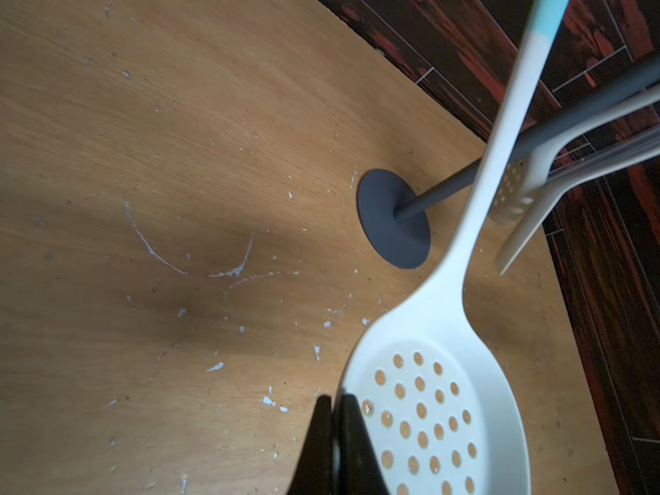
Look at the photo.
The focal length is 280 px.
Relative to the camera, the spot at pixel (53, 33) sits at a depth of 0.215 m.
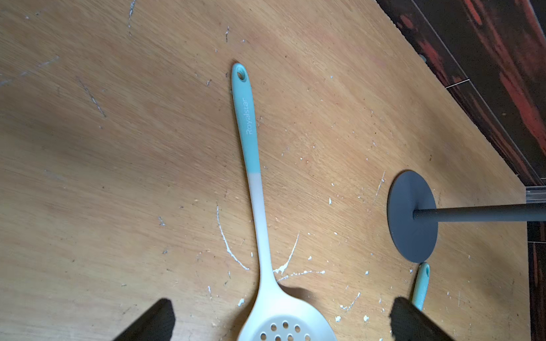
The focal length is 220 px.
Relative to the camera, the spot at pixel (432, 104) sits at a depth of 0.446 m.
